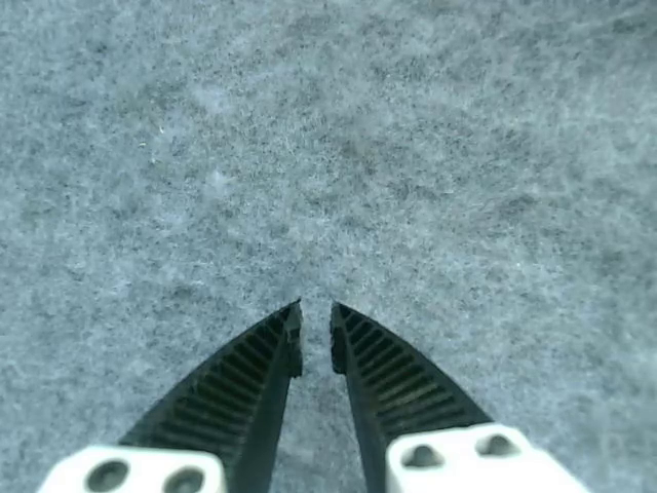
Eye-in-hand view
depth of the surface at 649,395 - 12.3 cm
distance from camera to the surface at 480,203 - 13.2 cm
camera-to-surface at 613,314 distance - 12.6 cm
